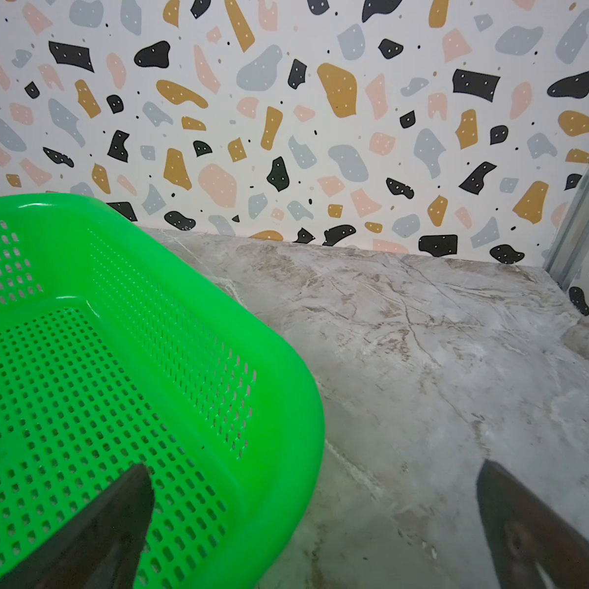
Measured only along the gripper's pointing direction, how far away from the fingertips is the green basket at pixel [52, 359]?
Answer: 15.5 cm.
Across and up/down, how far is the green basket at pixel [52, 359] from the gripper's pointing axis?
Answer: 21.8 cm to the left; 7.9 cm down.
